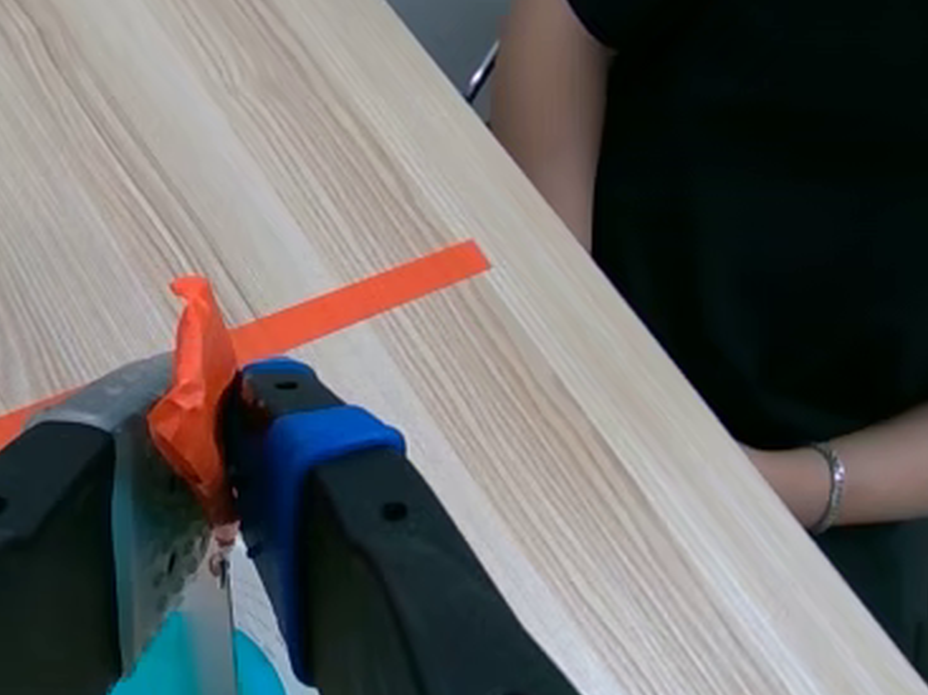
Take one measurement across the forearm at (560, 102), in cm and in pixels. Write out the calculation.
Physical span ≈ 7.7 cm
Endpoints: (495, 96), (603, 107)
Apparent span = √((603 − 495)² + (107 − 96)²) = 109 px
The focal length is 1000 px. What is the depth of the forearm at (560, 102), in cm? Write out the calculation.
Distance = focal length × physical span ÷ apparent span = 1000 × 7.7 ÷ 109 = 70.6 cm
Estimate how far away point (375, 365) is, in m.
0.471
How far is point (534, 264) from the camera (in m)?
0.537
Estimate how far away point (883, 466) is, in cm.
67.2
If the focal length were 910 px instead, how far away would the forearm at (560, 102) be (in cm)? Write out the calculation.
Distance = focal length × physical span ÷ apparent span = 910 × 7.7 ÷ 109 = 64.3 cm
